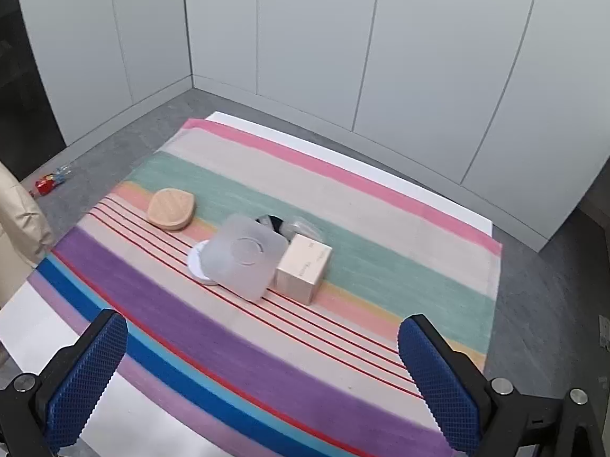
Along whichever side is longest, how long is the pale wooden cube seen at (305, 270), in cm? Around 7.1 cm
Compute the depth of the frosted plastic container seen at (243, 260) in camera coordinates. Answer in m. Around 0.354 m
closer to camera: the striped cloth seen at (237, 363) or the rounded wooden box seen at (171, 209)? The striped cloth
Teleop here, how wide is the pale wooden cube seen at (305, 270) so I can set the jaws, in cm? Around 4.6 cm
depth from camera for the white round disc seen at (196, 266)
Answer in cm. Around 37.8 cm
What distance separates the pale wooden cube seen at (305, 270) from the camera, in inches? Around 13.1 in
